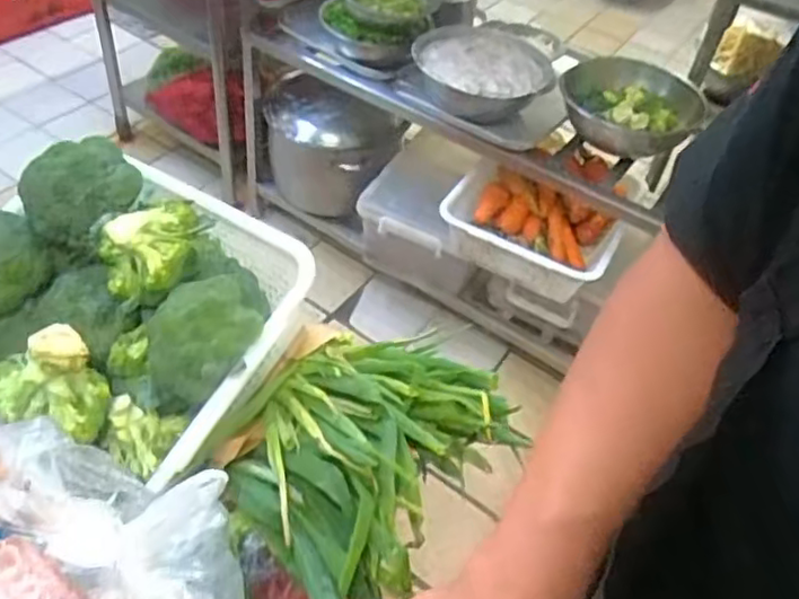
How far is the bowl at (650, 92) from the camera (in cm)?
140.5
